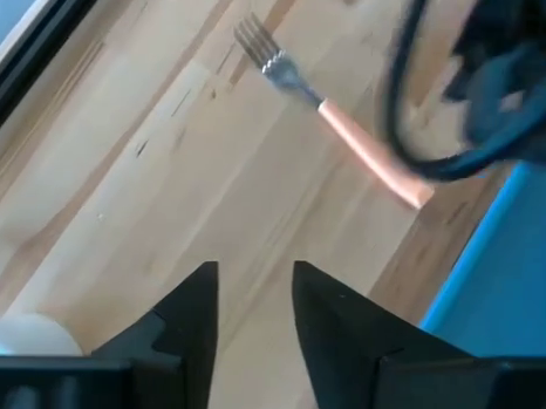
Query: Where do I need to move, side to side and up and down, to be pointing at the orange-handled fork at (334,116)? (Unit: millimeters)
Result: right by 78 mm and up by 25 mm
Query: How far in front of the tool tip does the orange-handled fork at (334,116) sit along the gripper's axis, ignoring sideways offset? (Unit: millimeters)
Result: 220 mm
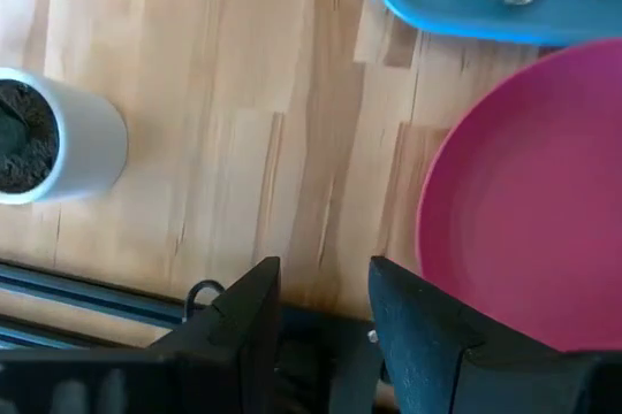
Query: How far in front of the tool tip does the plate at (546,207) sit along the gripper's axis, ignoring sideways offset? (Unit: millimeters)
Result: 165 mm
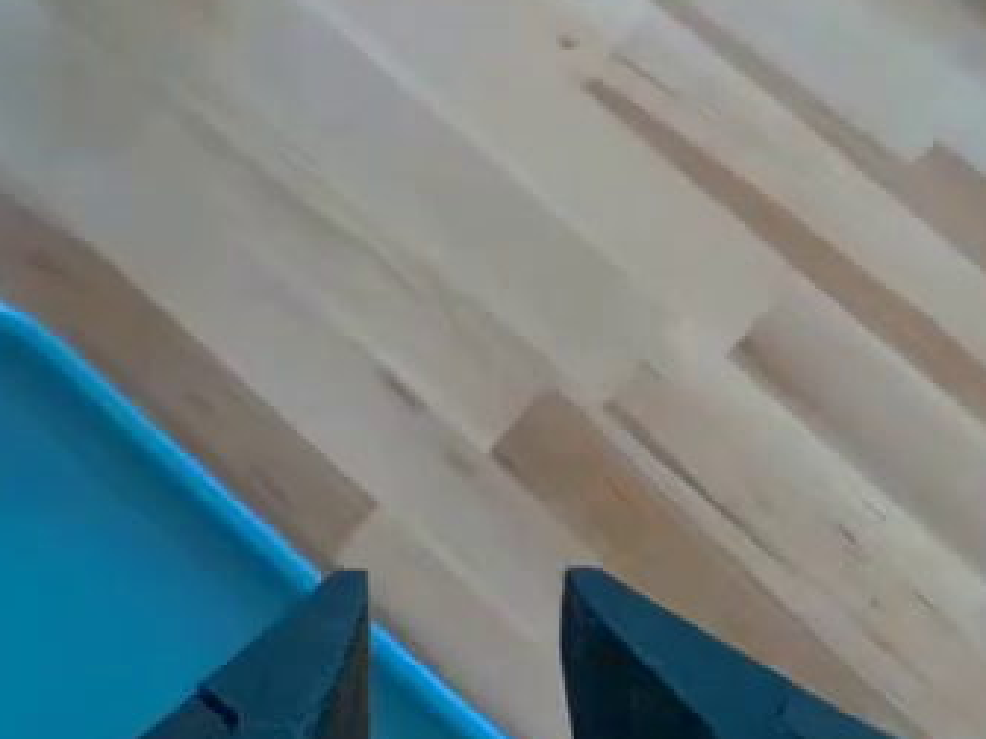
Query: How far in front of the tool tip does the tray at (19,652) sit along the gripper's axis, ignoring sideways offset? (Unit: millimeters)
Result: 257 mm
